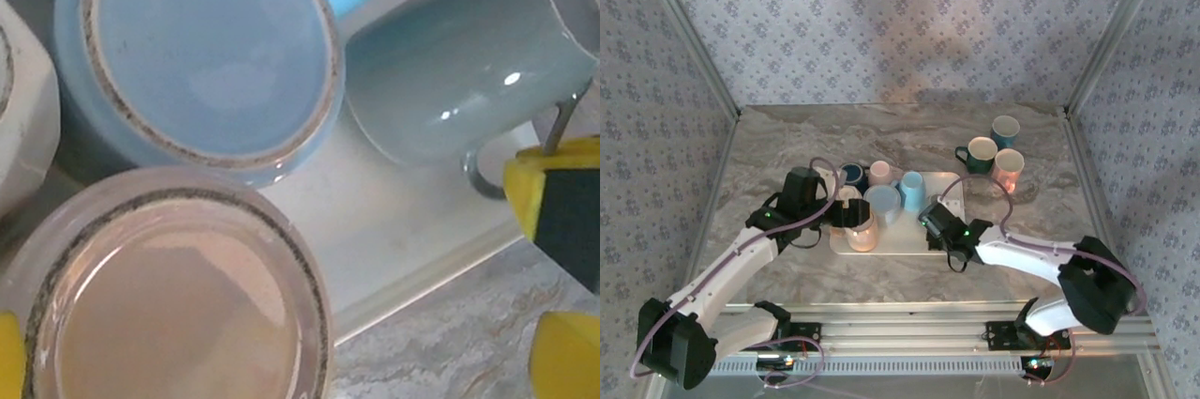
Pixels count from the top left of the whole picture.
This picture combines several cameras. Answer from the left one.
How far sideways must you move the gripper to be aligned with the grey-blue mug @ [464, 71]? Right by 7.8cm.
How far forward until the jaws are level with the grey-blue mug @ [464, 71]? 16.2cm.
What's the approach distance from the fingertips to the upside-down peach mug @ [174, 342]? 2.8cm.
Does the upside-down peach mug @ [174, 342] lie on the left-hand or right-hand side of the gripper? Left.
